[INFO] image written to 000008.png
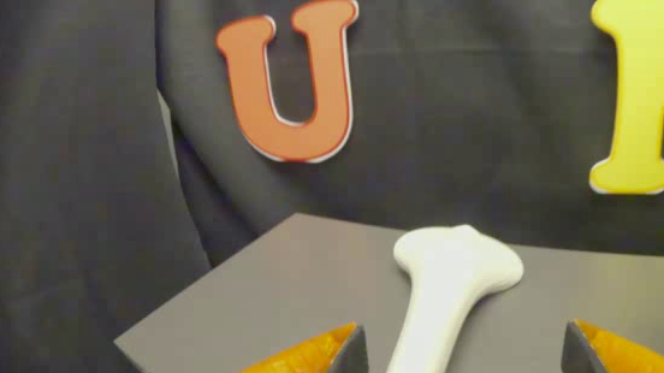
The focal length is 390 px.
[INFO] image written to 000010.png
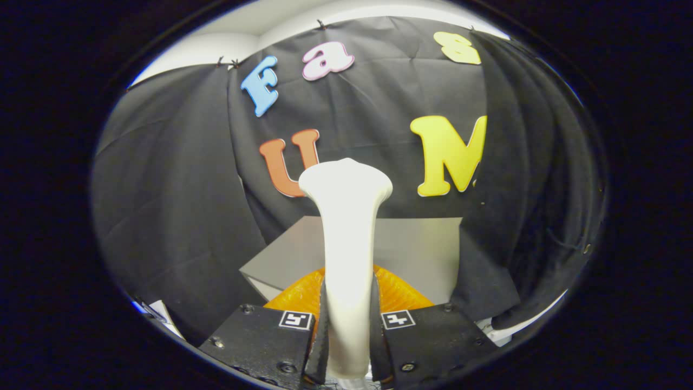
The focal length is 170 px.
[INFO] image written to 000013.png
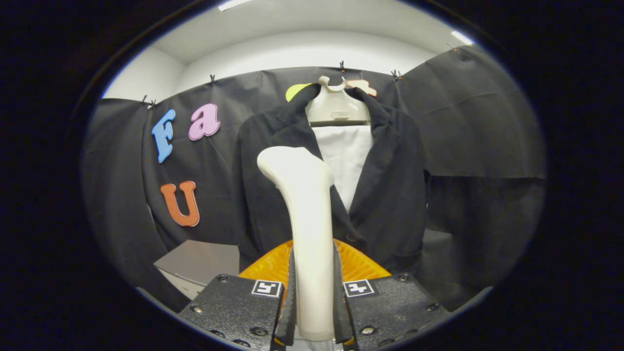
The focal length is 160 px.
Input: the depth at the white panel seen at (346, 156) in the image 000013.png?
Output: 27.7 cm or so.
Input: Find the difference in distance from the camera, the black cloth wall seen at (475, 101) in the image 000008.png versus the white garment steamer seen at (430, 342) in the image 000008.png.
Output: By about 25.0 cm.
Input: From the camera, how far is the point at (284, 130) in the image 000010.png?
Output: The camera is 60.2 cm from the point at (284, 130) in the image 000010.png.
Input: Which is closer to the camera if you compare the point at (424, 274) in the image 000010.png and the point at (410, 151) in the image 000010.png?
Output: It's the point at (424, 274) in the image 000010.png.
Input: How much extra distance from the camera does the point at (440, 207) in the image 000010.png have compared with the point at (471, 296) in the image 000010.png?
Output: Close to 42.8 cm.
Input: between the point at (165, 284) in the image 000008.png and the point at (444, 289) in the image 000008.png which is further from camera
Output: It would be the point at (165, 284) in the image 000008.png.
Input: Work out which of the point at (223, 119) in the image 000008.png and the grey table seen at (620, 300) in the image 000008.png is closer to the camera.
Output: I'd say the grey table seen at (620, 300) in the image 000008.png.
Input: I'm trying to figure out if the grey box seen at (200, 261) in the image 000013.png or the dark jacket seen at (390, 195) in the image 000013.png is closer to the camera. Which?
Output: The dark jacket, I think.
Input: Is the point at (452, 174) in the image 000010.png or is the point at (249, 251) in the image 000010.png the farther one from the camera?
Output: The point at (249, 251) in the image 000010.png.
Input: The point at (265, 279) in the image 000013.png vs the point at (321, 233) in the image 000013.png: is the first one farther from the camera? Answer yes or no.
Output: No
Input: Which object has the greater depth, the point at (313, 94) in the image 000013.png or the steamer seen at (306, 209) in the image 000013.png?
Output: It's the point at (313, 94) in the image 000013.png.
